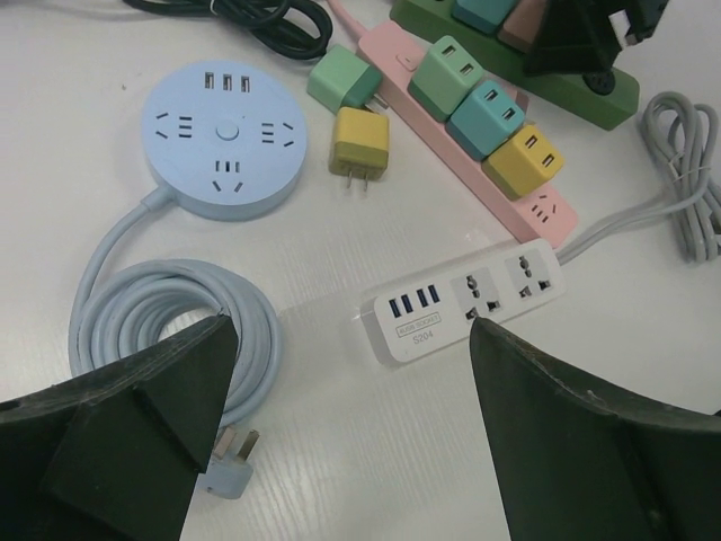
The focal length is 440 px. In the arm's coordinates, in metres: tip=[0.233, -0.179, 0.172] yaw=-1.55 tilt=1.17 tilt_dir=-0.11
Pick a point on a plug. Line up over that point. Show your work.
Plug: at (446, 76)
Going straight down, the gripper lands at: (293, 356)
Gap right in the image ≈ 0.087 m
Gap up in the image ≈ 0.187 m
Image right, in the arm's axes = (cos(yaw), sin(yaw)) = (cos(-1.55), sin(-1.55)) = (0.021, -1.000)
Image up, in the arm's axes = (-sin(yaw), cos(yaw)) = (1.000, 0.021)
Move = gap right × image right + gap up × image up = 0.087 × (0.021, -1.000) + 0.187 × (1.000, 0.021) = (0.189, -0.083) m
New position = tip + move = (0.233, -0.179) + (0.189, -0.083) = (0.422, -0.262) m
Distance to move = √(0.189² + (-0.083)²) = 0.206 m
Already lined up (within 0.02 m)? 0.206 ≥ 0.02, so no
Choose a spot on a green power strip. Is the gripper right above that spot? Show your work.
Green power strip: at (429, 19)
Going straight down, the gripper lands at: (293, 356)
Gap right in the image ≈ 0.099 m
Gap up in the image ≈ 0.284 m
Image right, in the arm's axes = (cos(yaw), sin(yaw)) = (cos(-1.55), sin(-1.55)) = (0.021, -1.000)
Image up, in the arm's axes = (-sin(yaw), cos(yaw)) = (1.000, 0.021)
Move = gap right × image right + gap up × image up = 0.099 × (0.021, -1.000) + 0.284 × (1.000, 0.021) = (0.286, -0.093) m
New position = tip + move = (0.233, -0.179) + (0.286, -0.093) = (0.519, -0.272) m
Distance to move = √(0.286² + (-0.093)²) = 0.301 m
Lined up (within 0.02 m)? 0.301 ≥ 0.02, so no
